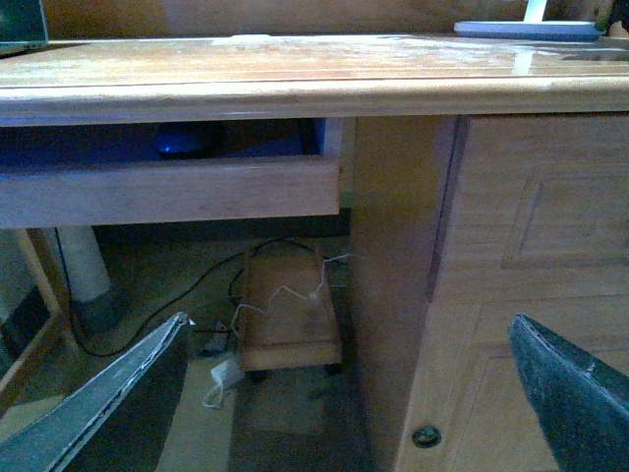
What is the true 3D distance from the point at column 246, row 172 to the pull-out shelf near column 168, row 192, in cm? Number only. 6.7
From where the camera stands, is the cabinet door near column 531, row 285 or the point at column 144, row 346 closer? point at column 144, row 346
the depth at the mouse near column 182, row 141, in cm? Number only. 31.6
Work out how far the small wheeled wooden stand near column 290, row 315 is from the camera's viewpoint. (Unit: cm) Number only. 105.7
depth from camera for the point at column 246, row 172
(Unit: cm) Number only. 31.9
Please give distance of the small wheeled wooden stand near column 290, row 315 from the cabinet door near column 531, row 285. (Unit: cm) Number only. 72.7
From the camera, how far is the pull-out shelf near column 168, row 192, in cm? Number only. 32.2
Camera distance of the point at column 109, row 195, in cm? Number only. 31.9
